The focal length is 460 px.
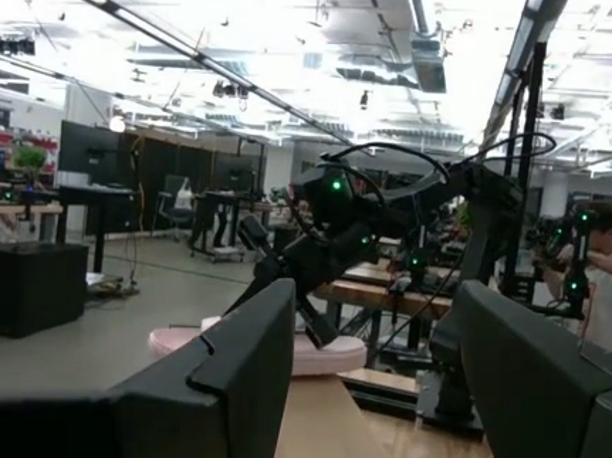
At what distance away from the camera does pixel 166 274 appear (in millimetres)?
5309

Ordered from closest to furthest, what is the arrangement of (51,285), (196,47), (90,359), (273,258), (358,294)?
(273,258) → (358,294) → (90,359) → (51,285) → (196,47)

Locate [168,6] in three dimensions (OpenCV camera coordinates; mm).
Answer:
(-1295, -2112, 4420)

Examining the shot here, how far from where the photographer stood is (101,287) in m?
4.308

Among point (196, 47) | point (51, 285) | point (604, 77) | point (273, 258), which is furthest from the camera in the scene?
point (196, 47)

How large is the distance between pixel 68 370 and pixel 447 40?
13.234ft

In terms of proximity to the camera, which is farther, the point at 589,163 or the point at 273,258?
the point at 589,163

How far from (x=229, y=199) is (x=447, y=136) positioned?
2681 mm

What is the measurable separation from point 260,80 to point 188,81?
2.720 feet

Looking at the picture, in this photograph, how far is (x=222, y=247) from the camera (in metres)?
5.935

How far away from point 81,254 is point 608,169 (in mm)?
4902

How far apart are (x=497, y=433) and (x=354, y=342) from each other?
0.486 meters

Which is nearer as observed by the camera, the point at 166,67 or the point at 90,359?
the point at 90,359

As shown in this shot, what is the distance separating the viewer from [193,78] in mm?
5373

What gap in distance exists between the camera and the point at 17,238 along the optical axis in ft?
12.609

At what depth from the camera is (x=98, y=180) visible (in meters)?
4.632

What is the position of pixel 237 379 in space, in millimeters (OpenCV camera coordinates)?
(-10, 22, 67)

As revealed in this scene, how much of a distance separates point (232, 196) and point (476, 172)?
5.067 meters

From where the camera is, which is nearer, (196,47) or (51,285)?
(51,285)

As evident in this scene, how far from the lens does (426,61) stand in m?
4.443

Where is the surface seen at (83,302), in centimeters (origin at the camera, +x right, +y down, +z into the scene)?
(-171.1, 57.0, 368.8)

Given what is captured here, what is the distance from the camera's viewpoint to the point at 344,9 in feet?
13.231

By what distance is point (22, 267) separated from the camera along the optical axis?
10.423 feet
